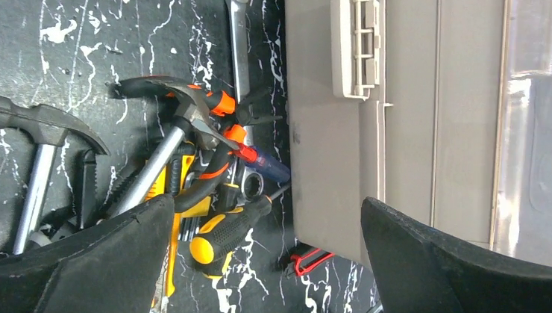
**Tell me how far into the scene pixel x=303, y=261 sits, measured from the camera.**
Maybe 39.1 centimetres.

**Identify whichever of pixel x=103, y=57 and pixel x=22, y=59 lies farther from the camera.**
Pixel x=103, y=57 is the more distant one.

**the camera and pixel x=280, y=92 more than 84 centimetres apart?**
no

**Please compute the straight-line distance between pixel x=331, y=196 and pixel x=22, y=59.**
roughly 26.5 centimetres

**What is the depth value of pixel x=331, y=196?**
The depth is 32.4 centimetres.

